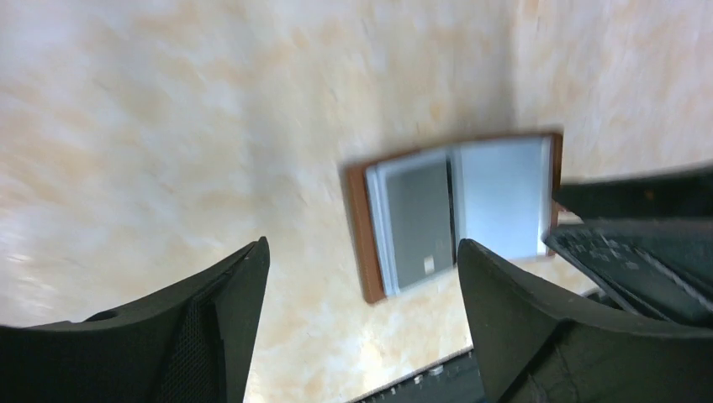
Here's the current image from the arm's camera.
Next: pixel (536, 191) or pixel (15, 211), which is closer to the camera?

pixel (15, 211)

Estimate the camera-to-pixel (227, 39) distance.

about 19.0 cm

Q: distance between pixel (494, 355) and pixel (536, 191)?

about 16.9 cm

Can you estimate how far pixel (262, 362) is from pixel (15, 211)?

about 15.9 cm

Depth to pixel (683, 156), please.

about 39.7 cm

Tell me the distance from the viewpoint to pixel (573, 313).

about 7.4 cm

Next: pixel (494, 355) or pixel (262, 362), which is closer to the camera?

pixel (494, 355)

